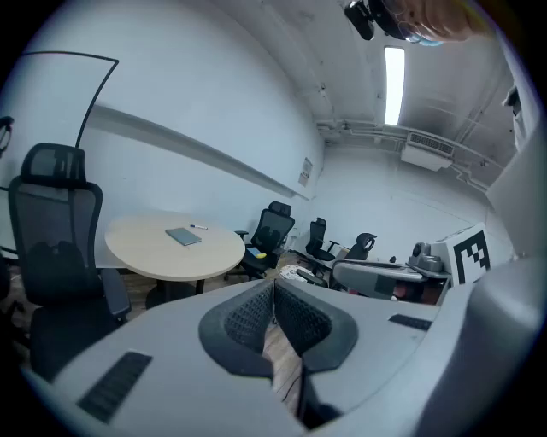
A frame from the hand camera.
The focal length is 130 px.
Q: what depth is point (348,272) at
A: I'd say 13 cm.
Q: Point (204,237) from point (336,206), distance?
A: roughly 292 cm
Q: Depth to point (336,206), please.
A: The camera is 295 cm from point (336,206).
Q: Estimate how far point (333,194) lies from point (241,294) in the physical scene.
A: Straight line: 334 cm.
